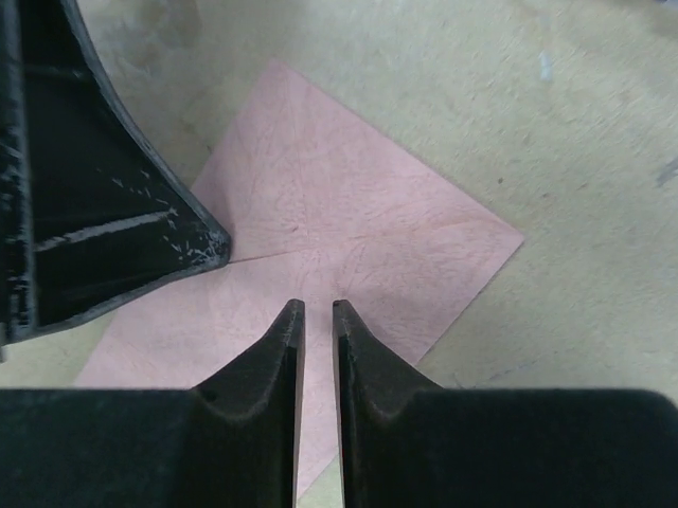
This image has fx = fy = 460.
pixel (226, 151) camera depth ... 17 cm.
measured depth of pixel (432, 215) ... 17 cm.
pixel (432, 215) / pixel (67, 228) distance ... 12 cm.
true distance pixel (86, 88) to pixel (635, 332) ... 19 cm.
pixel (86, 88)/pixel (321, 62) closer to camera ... Pixel (86, 88).
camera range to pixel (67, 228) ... 12 cm.
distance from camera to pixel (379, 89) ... 16 cm.
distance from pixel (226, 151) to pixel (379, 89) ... 6 cm.
